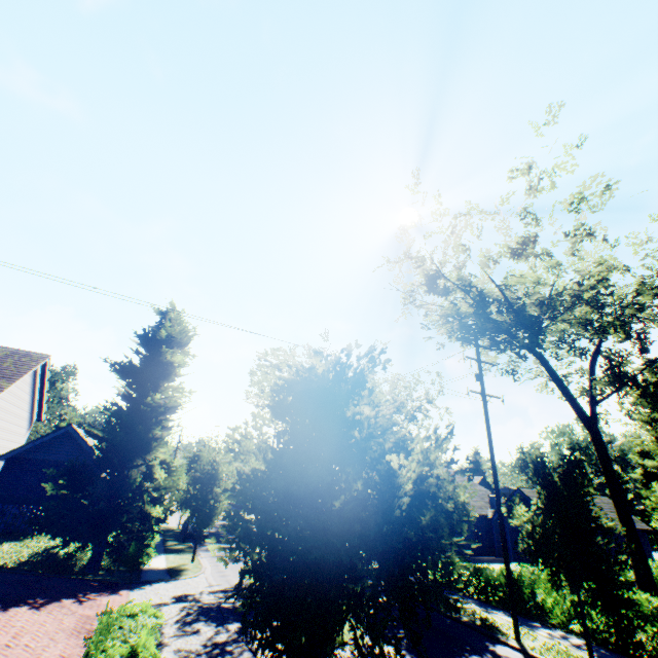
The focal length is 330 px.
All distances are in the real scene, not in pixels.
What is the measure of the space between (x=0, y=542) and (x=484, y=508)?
36.7m

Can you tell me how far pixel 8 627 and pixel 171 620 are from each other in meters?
4.49

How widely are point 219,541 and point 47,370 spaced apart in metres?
20.2

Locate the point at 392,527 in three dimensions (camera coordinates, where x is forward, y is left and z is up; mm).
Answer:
(5055, -971, -3057)

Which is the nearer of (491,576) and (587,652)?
(587,652)

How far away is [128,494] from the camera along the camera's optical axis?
15297 mm

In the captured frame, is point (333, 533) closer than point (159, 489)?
Yes

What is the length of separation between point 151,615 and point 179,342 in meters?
16.1

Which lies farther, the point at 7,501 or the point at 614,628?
the point at 7,501

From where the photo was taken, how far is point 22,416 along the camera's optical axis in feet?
85.7

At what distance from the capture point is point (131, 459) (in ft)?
57.5

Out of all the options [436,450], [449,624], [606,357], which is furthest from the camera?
[606,357]

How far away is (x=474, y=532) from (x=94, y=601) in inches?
1226

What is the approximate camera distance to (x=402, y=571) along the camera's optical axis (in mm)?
4707

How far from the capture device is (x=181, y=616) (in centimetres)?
1180

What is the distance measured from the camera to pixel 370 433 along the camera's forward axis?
6.18m

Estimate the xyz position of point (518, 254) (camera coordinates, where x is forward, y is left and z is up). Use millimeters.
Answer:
(15969, -9207, 3618)

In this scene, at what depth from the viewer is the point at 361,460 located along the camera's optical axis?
21.6 feet

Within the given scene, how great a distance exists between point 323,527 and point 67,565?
18.2 metres

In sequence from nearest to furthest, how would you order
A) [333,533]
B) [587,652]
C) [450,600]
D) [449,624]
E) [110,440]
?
[333,533] < [587,652] < [449,624] < [450,600] < [110,440]

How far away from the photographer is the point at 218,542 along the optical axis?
27.3 meters

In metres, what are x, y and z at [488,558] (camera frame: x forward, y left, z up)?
(29.30, -14.24, -20.46)

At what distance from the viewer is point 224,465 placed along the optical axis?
2158 centimetres
